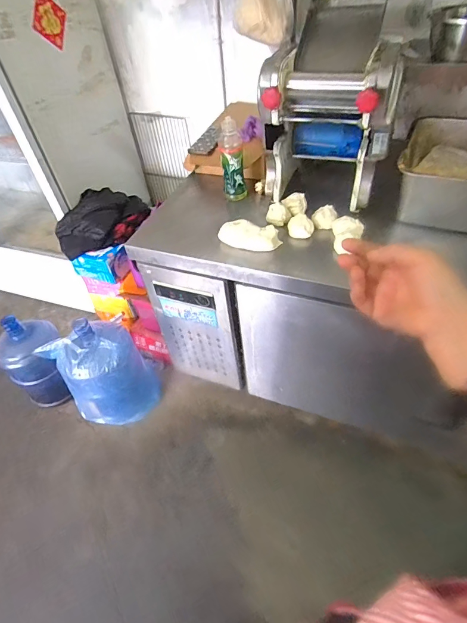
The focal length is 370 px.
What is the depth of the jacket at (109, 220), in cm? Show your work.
Endpoints: (125, 193), (68, 259)
Real span ≈ 34.4 cm
Span in pixels = √((125 - 68)² + (259 - 193)²) = 87 px
Depth = focal length · real span / span in pixels = 370 · 34.4 / 87 = 146.3 cm
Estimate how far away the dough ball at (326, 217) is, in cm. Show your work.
Endpoints: (311, 217), (337, 217)
Real span ≈ 7.1 cm
Span in pixels = 337 - 311 = 26 px
Depth = focal length · real span / span in pixels = 370 · 7.1 / 26 = 101.0 cm
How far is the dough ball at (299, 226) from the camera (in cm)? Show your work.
Endpoints: (287, 226), (314, 226)
Real span ≈ 7.2 cm
Span in pixels = 314 - 287 = 27 px
Depth = focal length · real span / span in pixels = 370 · 7.2 / 27 = 98.7 cm
